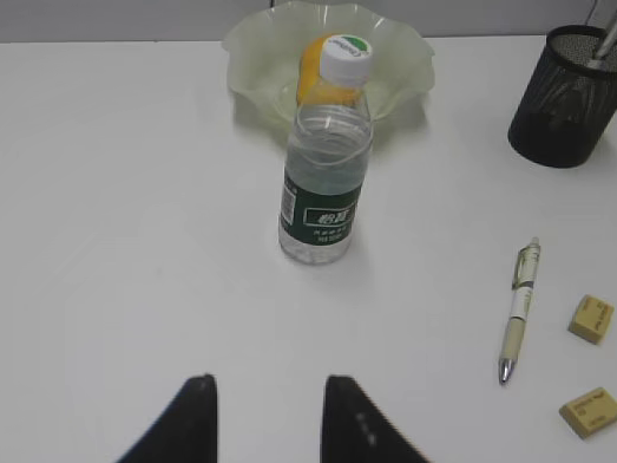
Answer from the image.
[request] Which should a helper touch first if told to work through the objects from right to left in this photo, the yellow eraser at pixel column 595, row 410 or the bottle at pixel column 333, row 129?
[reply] the yellow eraser
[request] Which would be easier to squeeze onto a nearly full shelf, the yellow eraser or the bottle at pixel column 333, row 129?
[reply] the yellow eraser
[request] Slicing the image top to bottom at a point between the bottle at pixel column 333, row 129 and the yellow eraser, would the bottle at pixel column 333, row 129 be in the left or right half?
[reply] left
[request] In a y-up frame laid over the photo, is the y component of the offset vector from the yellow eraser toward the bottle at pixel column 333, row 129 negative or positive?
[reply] positive
